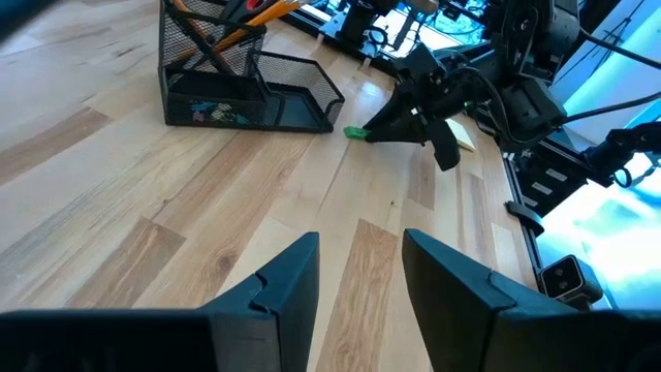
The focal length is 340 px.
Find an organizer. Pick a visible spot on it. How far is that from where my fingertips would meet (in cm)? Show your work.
Where the fingertips would meet: pixel (363, 247), depth ≈ 11.0 cm
Organizer: pixel (242, 88), depth ≈ 42.1 cm
Forward = object depth - fingertip depth = 42.1 - 11.0 = 31.1 cm
Right of the fingertips ≈ -12.4 cm
Down from the fingertips ≈ -14.6 cm
Distance = √(forward² + right² + down²) = √(31.1² + (-12.4)² + (-14.6)²) = 36.5 cm
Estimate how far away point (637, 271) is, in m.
2.211
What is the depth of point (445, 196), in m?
0.459
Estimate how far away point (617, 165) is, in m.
0.703
